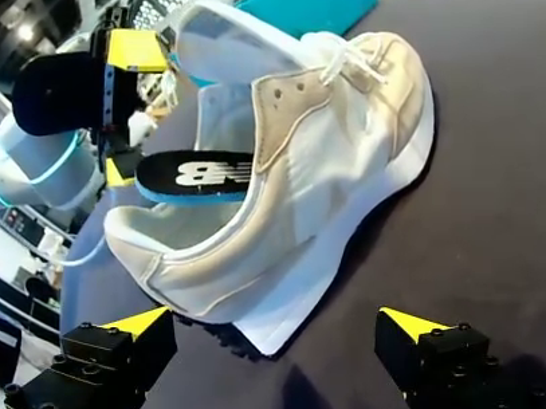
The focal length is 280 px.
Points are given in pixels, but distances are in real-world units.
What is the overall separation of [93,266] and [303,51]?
1.805 feet

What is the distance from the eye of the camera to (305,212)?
145 millimetres

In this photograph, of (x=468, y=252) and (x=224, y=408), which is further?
(x=224, y=408)

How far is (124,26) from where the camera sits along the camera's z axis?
0.504 ft

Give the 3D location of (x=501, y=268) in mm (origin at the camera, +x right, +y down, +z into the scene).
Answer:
(122, 34, 112)

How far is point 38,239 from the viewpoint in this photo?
3.451 meters

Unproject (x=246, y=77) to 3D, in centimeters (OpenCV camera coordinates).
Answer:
(-1.7, -8.1, 16.5)

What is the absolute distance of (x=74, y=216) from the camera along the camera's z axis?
217.4 cm

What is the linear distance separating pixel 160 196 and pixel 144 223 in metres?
0.045

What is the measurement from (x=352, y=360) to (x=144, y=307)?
0.242m

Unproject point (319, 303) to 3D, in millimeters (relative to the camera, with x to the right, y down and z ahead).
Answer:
(30, 63, 171)

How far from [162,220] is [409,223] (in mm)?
157

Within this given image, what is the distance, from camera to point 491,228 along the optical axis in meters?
0.127

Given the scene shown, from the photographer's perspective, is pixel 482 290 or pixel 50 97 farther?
pixel 50 97

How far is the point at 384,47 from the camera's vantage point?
0.186 meters

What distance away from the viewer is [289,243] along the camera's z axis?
146 mm

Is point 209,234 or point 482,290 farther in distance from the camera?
point 209,234

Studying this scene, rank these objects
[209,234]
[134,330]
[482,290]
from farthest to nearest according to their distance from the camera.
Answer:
[209,234]
[482,290]
[134,330]

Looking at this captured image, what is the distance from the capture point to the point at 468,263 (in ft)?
0.415

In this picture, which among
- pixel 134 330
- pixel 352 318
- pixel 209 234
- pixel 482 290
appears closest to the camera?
pixel 134 330

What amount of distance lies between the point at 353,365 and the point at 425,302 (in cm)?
5.3

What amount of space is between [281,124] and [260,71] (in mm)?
51

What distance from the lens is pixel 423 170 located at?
180mm
